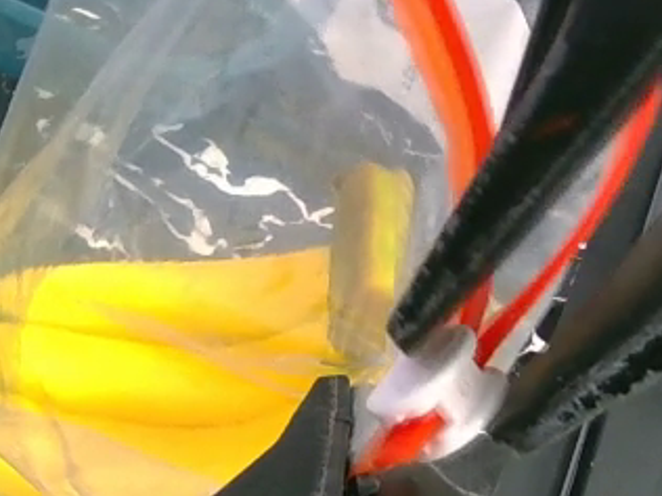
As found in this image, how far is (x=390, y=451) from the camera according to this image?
0.305 ft

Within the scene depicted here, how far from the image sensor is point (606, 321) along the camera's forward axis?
84 millimetres

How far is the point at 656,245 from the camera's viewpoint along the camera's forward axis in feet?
0.291

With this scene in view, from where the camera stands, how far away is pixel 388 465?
3.73 inches

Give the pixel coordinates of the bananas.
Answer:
(112, 356)

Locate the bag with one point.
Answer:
(216,63)

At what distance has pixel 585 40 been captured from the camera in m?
0.070

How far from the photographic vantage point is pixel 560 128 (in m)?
0.075

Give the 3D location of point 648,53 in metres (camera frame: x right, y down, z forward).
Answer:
(0.027, -0.016, 0.068)

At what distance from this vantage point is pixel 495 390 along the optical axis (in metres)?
0.098

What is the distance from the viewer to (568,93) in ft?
0.239

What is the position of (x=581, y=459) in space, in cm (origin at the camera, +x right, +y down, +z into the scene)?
(12.6, 10.7, 40.0)
